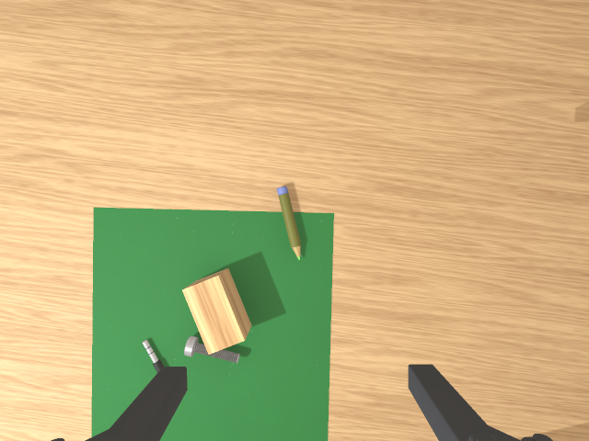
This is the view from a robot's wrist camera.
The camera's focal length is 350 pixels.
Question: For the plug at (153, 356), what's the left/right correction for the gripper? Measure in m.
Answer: Probably 0.175 metres to the left.

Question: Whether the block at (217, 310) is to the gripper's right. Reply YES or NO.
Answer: NO

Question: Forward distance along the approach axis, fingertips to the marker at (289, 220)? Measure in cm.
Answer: It's 28.0 centimetres.

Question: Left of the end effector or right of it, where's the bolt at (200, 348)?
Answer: Left, judging by the image.

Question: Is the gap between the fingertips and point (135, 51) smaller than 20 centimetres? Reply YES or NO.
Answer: NO

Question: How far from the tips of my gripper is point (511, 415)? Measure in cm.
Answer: 42.8 centimetres.

